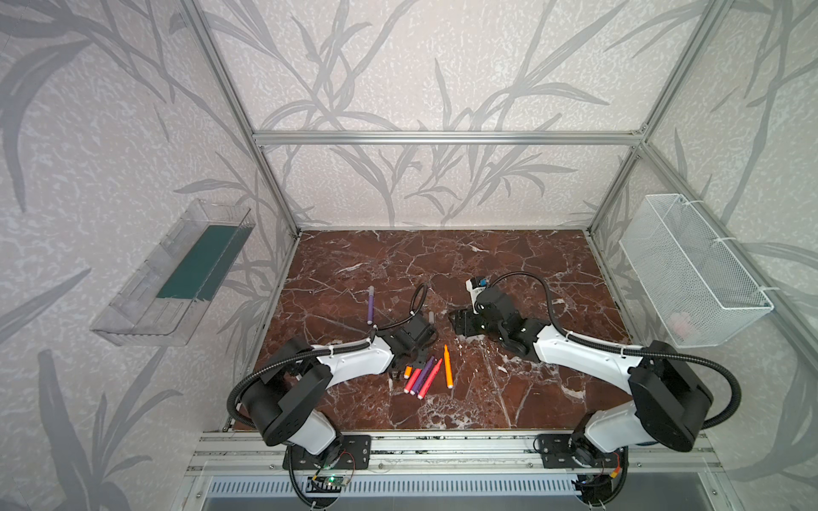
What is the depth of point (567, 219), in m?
1.270
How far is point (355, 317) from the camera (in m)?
0.995
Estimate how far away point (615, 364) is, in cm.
48.2
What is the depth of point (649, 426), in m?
0.465
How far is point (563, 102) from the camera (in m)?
0.912
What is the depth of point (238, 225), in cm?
73.5
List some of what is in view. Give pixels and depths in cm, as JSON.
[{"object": "purple highlighter pen", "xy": [370, 313], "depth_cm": 99.1}, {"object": "circuit board with wires", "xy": [314, 484], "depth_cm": 72.7}, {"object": "white wire mesh basket", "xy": [708, 297], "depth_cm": 62.4}, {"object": "yellow orange highlighter pen", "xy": [447, 364], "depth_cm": 88.4}]
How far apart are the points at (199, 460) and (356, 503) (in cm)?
39.5
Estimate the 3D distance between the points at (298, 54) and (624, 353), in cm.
98.4
